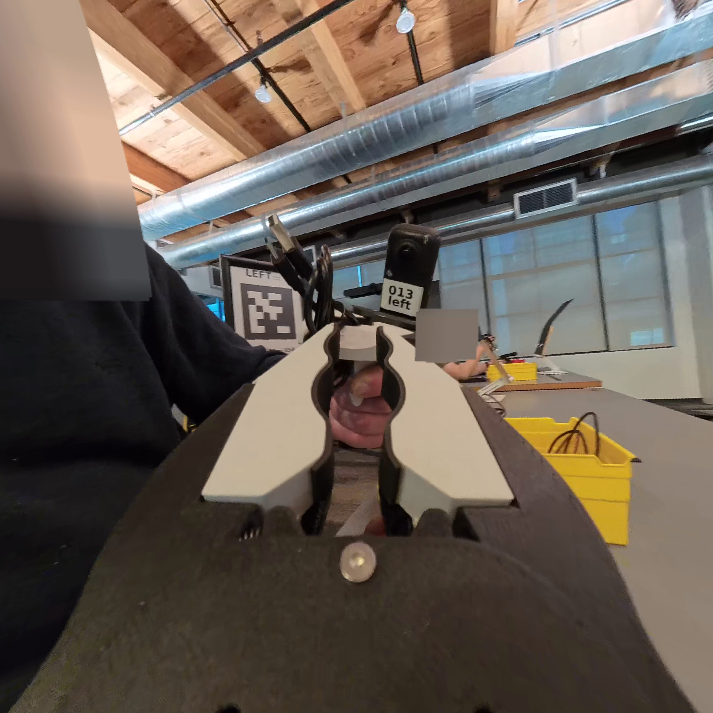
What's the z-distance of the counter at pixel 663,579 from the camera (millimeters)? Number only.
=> 281
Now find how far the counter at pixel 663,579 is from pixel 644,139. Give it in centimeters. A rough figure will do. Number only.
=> 482
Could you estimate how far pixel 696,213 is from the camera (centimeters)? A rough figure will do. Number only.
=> 373
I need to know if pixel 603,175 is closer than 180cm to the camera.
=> No
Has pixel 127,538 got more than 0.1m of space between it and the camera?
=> No
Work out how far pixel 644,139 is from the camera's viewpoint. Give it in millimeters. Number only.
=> 3235
